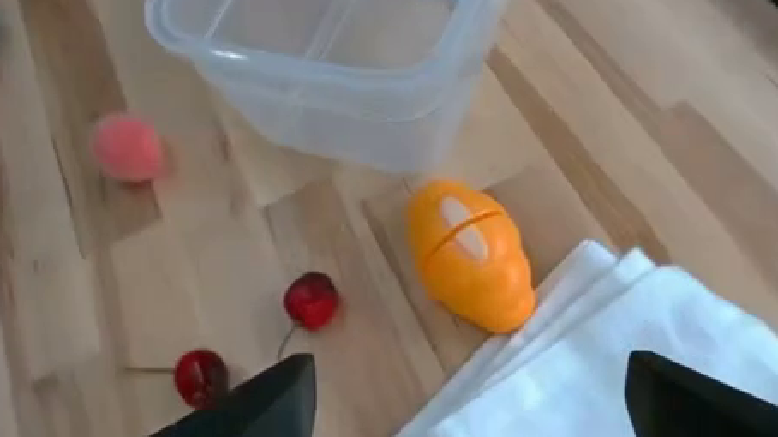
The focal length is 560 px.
Query: In a mirror-image copy of this photo, is the orange toy fruit located at (461, 230) to the right or left of the red cherry located at (309, 302)?
Result: left
Query: If the orange toy fruit located at (461, 230) were nudged slightly to the right in the image, would the gap between it and the red cherry located at (309, 302) in the photo shrink?
Result: no
